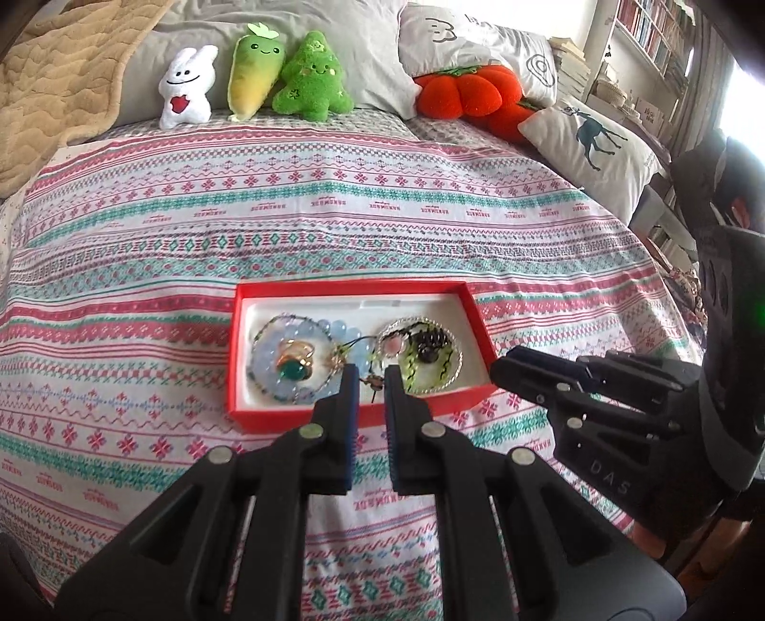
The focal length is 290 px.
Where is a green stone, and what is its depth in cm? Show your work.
Position in the image: (293, 369)
Edge pixels: (279, 365), (310, 375)
Span in pixels = sqrt((310 - 279)^2 + (375 - 365)^2) = 33 px
True span: about 2.0 cm
Distance = focal length * true span / span in pixels = 290 * 2.0 / 33 = 17.6 cm
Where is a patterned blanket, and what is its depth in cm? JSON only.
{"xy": [136, 238], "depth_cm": 22.9}
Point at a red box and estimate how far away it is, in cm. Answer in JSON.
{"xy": [264, 421], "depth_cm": 15.2}
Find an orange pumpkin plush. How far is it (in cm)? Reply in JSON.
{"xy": [487, 95], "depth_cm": 56.7}
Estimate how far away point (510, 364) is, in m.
0.14
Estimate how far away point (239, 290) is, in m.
0.19
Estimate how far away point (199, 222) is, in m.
0.27
